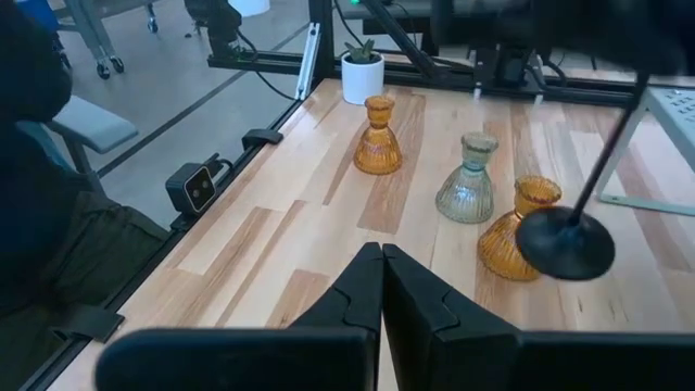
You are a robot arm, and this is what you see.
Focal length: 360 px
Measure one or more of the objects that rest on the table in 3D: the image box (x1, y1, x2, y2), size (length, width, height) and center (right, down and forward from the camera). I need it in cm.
amber glass vase: [478, 176, 561, 281]; [5.1, 4.6, 8.9]; [15.7, 3.5, 32.6] cm

